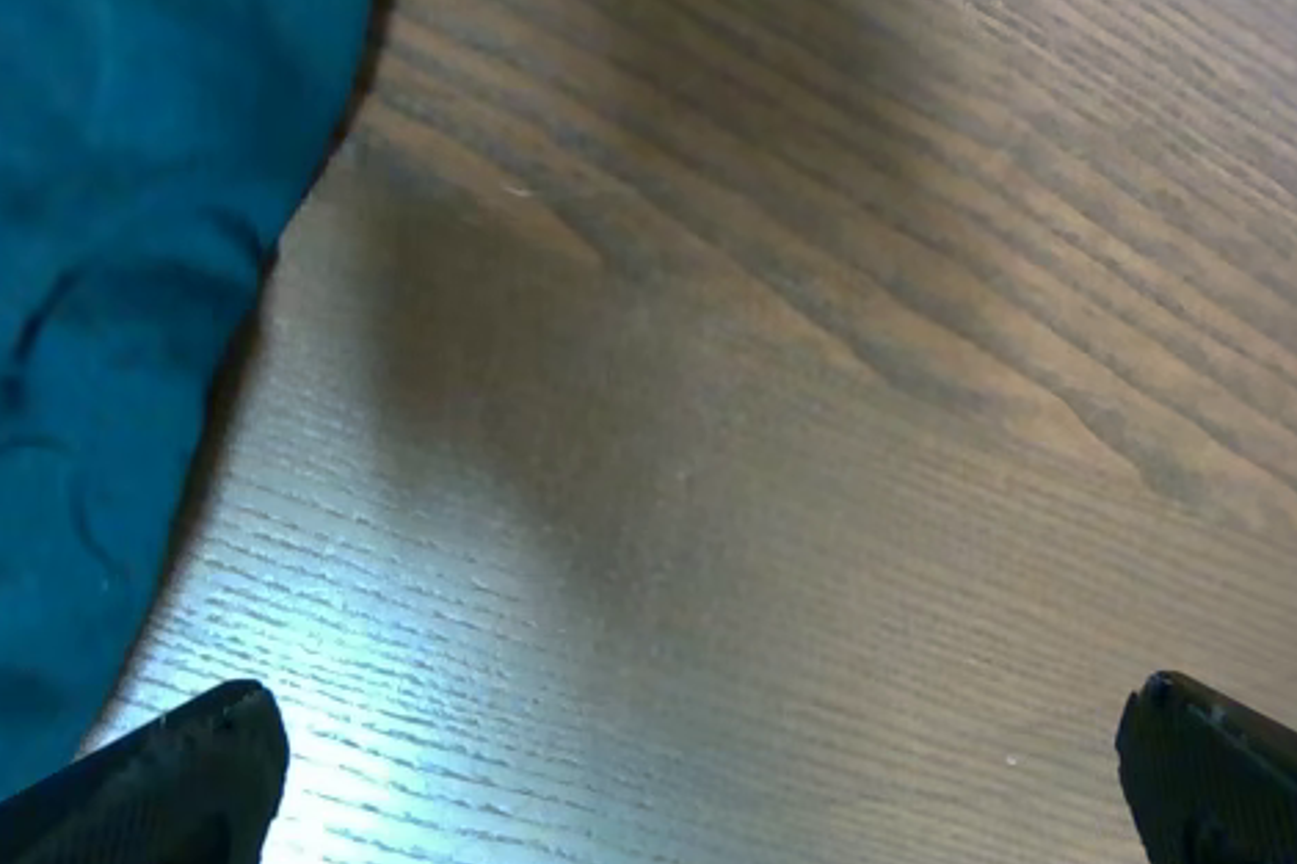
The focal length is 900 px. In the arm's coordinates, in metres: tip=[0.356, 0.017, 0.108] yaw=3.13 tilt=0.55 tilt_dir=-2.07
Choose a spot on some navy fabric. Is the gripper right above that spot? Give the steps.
Navy fabric: at (6, 271)
Where the gripper would land: (561, 563)
Error right in the picture ≈ -0.101 m
Error up in the picture ≈ 0.059 m
Picture right, in the arm's axes = (cos(yaw), sin(yaw)) = (cos(3.13), sin(3.13)) = (-1.000, 0.012)
Picture up, in the arm's axes = (-sin(yaw), cos(yaw)) = (-0.012, -1.000)
Move = error right * picture right + error up * picture up = -0.101 * (-1.000, 0.012) + 0.059 * (-0.012, -1.000) = (0.100, -0.060) m
Target = tip + move = (0.356, 0.017) + (0.100, -0.060) = (0.456, -0.043) m
Distance to move = sqrt(0.100^2 + (-0.060)^2) = 0.117 m
Lined up (within 0.02 m)? 0.117 >= 0.02, so no
